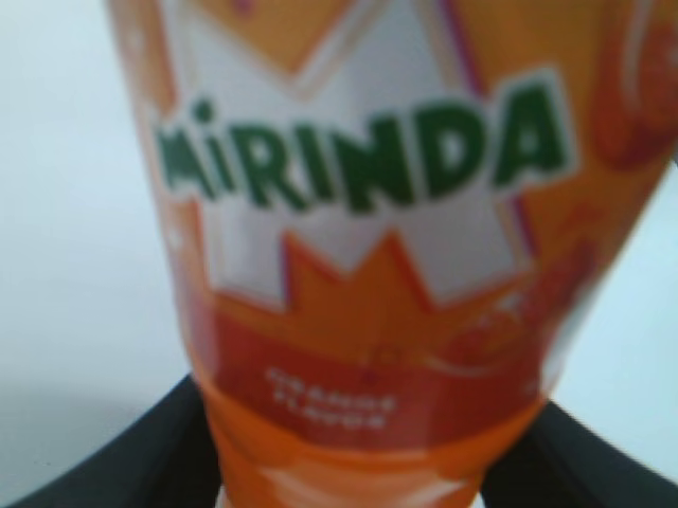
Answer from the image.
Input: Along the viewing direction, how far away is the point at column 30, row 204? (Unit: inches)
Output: 9.3 in.
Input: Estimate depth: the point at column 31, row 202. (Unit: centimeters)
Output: 23.7 cm.
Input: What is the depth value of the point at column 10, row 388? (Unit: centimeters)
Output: 16.9 cm.
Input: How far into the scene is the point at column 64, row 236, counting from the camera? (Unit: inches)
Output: 8.8 in.
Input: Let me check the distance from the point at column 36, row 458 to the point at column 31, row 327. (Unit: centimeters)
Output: 5.2 cm.
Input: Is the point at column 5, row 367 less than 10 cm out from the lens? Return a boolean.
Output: False
